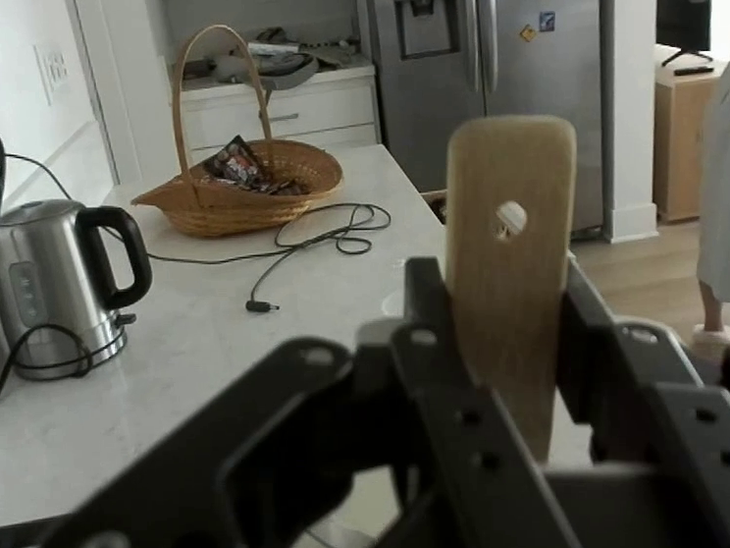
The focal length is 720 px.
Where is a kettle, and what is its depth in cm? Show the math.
Position in the image: (61, 299)
Endpoints: (56, 200), (89, 369)
Apparent size = sqrt((89 - 56)^2 + (369 - 200)^2) = 172 px
Physical size ≈ 20.2 cm
Distance = focal length * physical size / apparent size = 720 * 20.2 / 172 = 84.6 cm
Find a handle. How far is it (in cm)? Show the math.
Position in the image: (104, 217)
Endpoints: (99, 207), (131, 304)
Apparent size = sqrt((131 - 99)^2 + (304 - 207)^2) = 102 px
Physical size ≈ 12.3 cm
Distance = focal length * physical size / apparent size = 720 * 12.3 / 102 = 86.8 cm
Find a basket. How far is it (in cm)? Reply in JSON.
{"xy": [209, 210], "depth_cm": 118.5}
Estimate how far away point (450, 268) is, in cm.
14.4
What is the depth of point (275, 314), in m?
0.932
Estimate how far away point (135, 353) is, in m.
0.883
